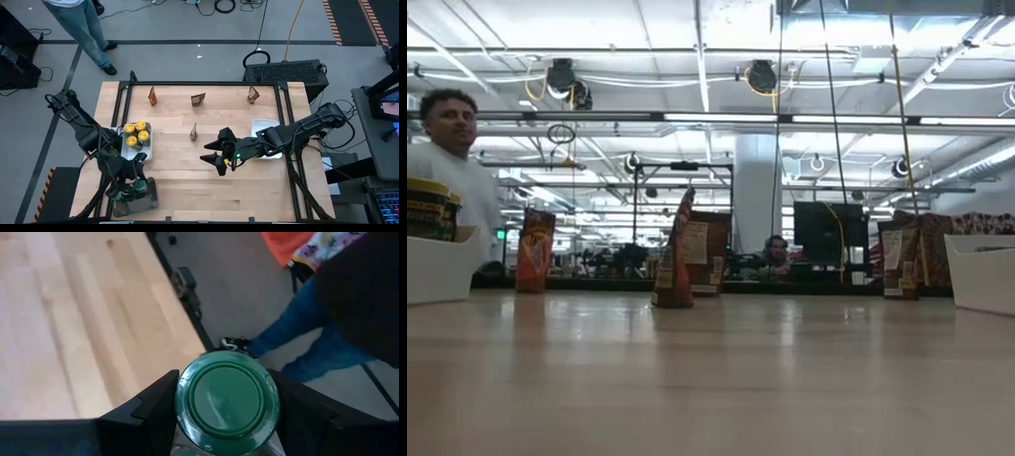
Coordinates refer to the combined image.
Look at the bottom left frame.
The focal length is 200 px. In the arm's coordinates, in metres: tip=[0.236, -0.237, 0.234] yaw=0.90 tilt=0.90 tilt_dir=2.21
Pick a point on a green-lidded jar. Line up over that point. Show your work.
Green-lidded jar: at (227, 399)
Going straight down, the gripper lands at: (219, 381)
Gap right in the picture ≈ -0.007 m (measured in the arm's xy plane; from this camera angle, the point appears right of the landing spot)
Gap up in the picture ≈ -0.016 m
Picture right, in the arm's axes = (cos(yaw), sin(yaw)) = (cos(0.90), sin(0.90)) = (0.622, 0.783)
Picture up, in the arm's axes = (-sin(yaw), cos(yaw)) = (-0.783, 0.622)
Move = gap right * picture right + gap up * picture up = -0.007 * (0.622, 0.783) + (-0.016) * (-0.783, 0.622) = (0.008, -0.015) m
New position = tip + move = (0.236, -0.237) + (0.008, -0.015) = (0.244, -0.252) m
Distance to move = sqrt(0.008^2 + (-0.015)^2) = 0.017 m
Lined up to begin with (within 0.02 m)? 0.017 < 0.02, so yes
